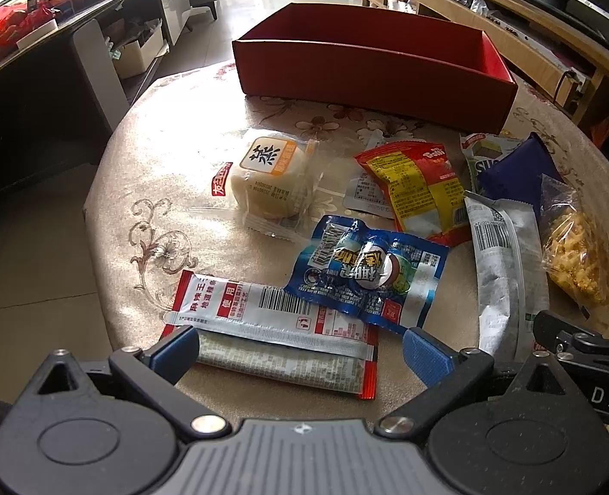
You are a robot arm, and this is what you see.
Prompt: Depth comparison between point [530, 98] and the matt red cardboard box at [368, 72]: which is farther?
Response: Point [530, 98]

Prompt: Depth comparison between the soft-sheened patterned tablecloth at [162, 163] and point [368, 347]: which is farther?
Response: The soft-sheened patterned tablecloth at [162, 163]

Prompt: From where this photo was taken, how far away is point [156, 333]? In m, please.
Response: Approx. 0.183 m

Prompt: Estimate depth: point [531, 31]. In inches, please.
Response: Approx. 16.8 in

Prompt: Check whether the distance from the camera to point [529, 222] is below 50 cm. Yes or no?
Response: Yes

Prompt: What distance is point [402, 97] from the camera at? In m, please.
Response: Approx. 0.265 m

